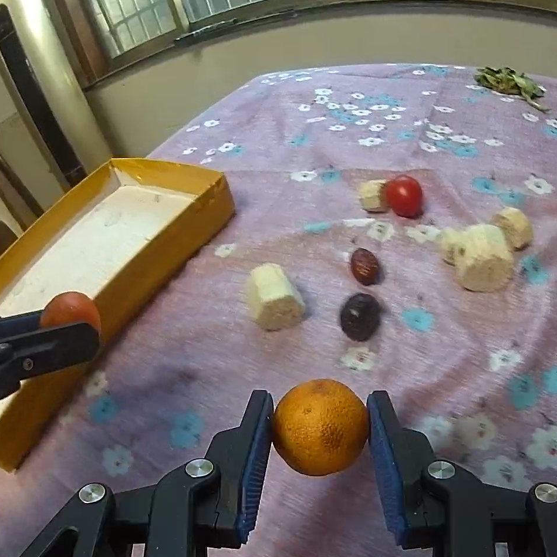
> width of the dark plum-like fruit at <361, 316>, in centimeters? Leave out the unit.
2.2
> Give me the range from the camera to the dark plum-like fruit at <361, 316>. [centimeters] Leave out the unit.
19.2
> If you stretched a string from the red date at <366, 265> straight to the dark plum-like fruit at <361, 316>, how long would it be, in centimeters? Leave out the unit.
4.0
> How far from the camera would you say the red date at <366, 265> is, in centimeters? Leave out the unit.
21.8
